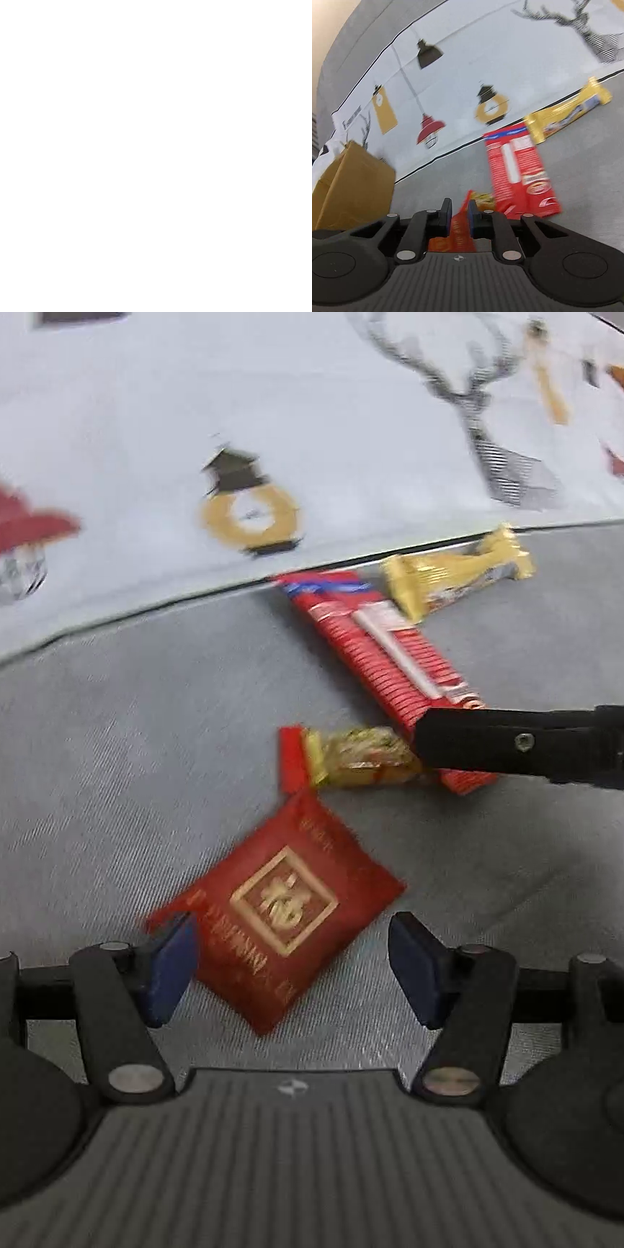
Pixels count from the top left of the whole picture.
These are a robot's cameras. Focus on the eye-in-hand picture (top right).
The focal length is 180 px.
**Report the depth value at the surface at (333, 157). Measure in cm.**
Roughly 50.3 cm.

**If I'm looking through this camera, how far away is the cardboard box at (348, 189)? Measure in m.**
Depth: 0.267 m.

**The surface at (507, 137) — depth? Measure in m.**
0.235 m or so.

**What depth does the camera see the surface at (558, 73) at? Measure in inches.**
Roughly 9.3 in from the viewpoint.

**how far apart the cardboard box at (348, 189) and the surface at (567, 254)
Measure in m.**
I get 0.332 m.

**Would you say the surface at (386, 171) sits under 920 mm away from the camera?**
Yes.

